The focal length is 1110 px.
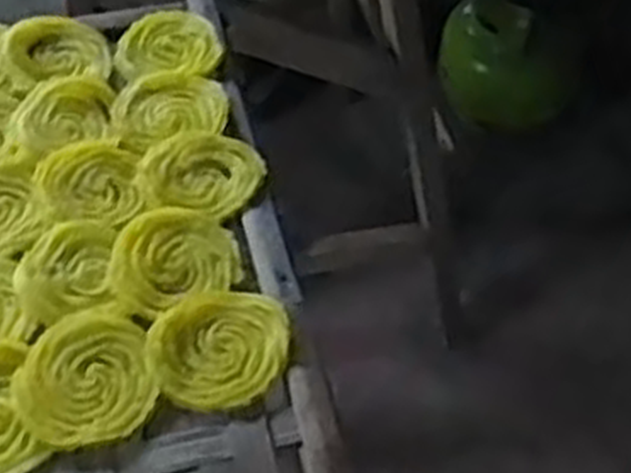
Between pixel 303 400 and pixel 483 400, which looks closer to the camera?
pixel 303 400

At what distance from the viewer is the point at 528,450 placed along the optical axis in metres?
1.57

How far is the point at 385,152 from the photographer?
184.6cm

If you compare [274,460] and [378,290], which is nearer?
[274,460]

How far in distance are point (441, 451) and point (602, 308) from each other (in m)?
0.39

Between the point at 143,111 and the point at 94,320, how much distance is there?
18.3cm

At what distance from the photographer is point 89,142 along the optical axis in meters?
0.72

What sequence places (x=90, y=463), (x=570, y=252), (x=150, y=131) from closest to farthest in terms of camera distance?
1. (x=90, y=463)
2. (x=150, y=131)
3. (x=570, y=252)

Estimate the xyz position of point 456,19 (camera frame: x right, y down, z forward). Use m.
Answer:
(0.251, -0.386, 1.949)

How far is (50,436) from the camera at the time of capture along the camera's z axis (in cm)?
58.7

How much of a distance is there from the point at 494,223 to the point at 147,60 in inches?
44.71

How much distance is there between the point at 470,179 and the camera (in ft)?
5.98

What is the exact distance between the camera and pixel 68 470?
581 mm

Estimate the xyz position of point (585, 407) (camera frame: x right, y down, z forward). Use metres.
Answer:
(0.390, 0.246, 1.601)

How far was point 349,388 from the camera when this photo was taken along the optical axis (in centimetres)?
159.4

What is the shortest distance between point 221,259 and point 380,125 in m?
1.17

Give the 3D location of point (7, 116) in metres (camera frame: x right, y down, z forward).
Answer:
(-0.207, -0.081, 0.746)

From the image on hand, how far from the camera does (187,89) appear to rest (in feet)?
2.48

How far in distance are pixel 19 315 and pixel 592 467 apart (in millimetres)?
1123

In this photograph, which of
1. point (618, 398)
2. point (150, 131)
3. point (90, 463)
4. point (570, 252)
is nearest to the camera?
point (90, 463)

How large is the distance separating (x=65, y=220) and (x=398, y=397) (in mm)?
984

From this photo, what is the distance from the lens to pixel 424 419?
1581 mm

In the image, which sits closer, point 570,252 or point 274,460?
point 274,460
